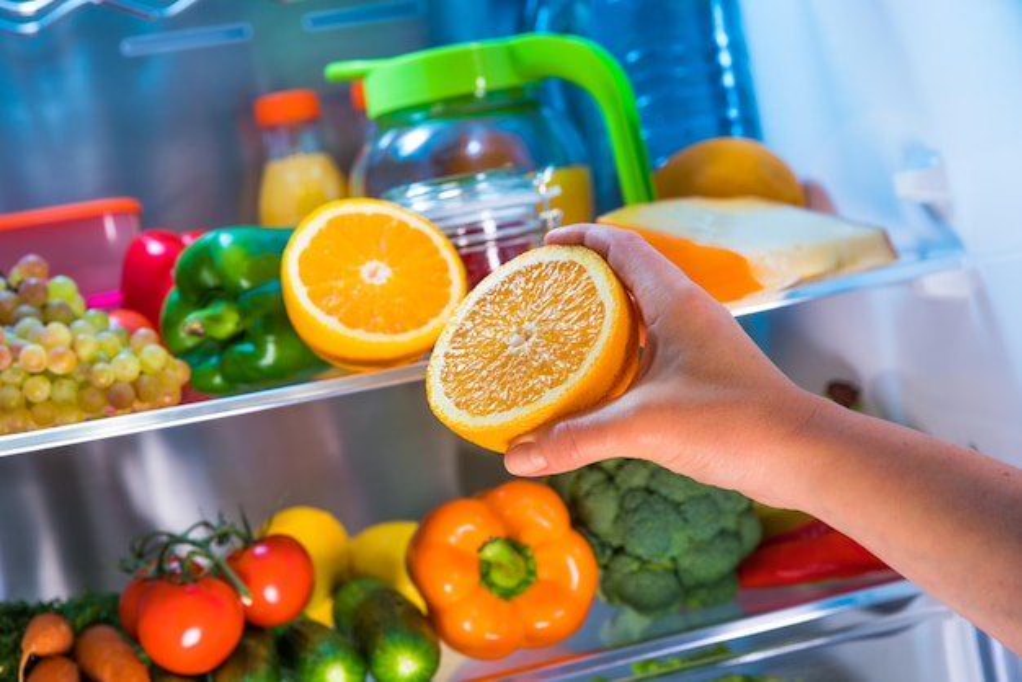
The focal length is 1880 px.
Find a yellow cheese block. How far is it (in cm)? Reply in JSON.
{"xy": [755, 243], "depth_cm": 88.3}
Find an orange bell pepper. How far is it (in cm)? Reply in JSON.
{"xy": [503, 570], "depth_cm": 88.8}
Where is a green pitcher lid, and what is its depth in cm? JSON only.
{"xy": [503, 75], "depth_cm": 94.0}
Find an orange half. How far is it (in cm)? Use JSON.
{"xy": [533, 346], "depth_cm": 72.6}
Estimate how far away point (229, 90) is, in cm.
103.0
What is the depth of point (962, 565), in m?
0.648
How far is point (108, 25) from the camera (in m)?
1.007
